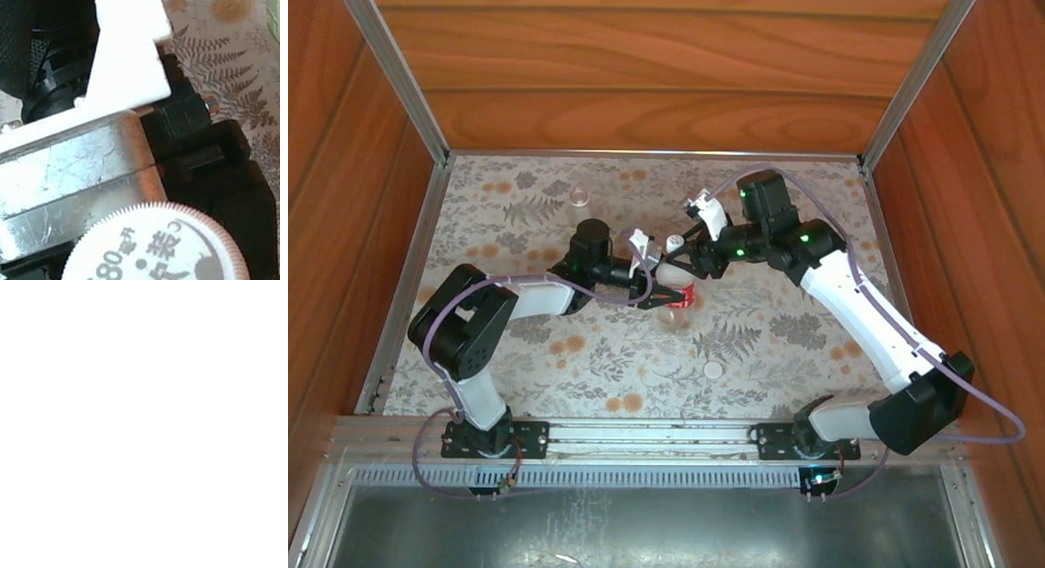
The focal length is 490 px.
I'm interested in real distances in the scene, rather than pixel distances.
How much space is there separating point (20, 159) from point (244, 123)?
33.1 centimetres

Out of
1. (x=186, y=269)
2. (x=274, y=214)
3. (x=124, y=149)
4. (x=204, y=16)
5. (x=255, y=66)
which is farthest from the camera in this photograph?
(x=204, y=16)

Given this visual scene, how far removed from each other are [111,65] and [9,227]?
0.044 metres

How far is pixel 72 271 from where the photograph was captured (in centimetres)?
7.5

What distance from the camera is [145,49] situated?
0.117 meters

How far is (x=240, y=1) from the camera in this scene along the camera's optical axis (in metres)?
0.476

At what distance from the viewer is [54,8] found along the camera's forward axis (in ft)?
0.589

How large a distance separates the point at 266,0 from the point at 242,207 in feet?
0.841

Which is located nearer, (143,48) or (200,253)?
(200,253)

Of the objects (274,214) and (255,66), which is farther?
(255,66)

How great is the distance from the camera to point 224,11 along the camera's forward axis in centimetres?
47.6

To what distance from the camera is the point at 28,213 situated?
0.104 m

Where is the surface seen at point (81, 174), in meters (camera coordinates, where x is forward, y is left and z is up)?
(0.105, 0.012, -0.007)

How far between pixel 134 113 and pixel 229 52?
0.360 meters

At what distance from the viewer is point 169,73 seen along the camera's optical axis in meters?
0.120

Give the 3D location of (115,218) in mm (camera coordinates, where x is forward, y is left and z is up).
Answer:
(78, 4, -12)

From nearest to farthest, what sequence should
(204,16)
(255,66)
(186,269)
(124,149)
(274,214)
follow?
1. (186,269)
2. (124,149)
3. (274,214)
4. (255,66)
5. (204,16)

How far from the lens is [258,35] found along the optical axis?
452 mm

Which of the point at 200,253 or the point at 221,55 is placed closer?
the point at 200,253

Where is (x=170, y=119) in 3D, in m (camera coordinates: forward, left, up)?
(0.116, -0.007, 0.005)

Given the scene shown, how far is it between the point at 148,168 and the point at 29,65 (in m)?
0.100

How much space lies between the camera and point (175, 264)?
74 millimetres

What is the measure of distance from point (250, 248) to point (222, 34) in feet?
1.099
